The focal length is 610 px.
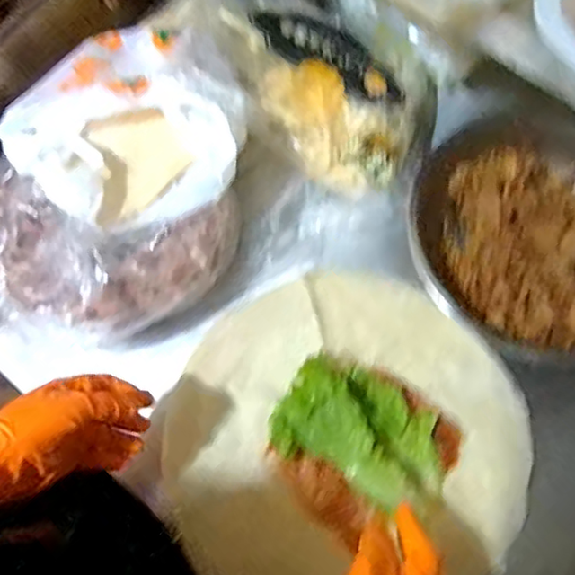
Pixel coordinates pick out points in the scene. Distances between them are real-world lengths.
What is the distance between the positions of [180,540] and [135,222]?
1.103 feet

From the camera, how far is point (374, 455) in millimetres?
632

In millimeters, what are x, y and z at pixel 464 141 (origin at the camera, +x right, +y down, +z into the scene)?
(229, -189, 773)

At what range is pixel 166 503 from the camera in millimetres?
661

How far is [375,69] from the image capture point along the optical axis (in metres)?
0.724

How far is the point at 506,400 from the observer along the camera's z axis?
674 millimetres

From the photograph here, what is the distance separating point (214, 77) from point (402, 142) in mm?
241

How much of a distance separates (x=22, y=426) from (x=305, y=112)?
1.513 ft

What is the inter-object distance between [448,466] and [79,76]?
602 mm

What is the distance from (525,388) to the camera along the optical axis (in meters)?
0.675

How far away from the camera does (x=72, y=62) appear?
72.0 centimetres

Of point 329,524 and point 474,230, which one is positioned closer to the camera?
point 329,524

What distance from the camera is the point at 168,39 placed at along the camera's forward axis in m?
0.719

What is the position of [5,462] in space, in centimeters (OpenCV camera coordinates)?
(-21.2, 13.1, 47.6)

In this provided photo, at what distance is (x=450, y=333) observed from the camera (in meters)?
0.705

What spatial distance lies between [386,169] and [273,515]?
40.7 centimetres

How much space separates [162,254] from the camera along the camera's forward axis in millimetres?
679

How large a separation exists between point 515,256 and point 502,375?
0.143m

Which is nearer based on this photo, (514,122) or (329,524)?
(329,524)

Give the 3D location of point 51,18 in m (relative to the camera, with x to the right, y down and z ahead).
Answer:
(-0.291, -0.332, 0.735)
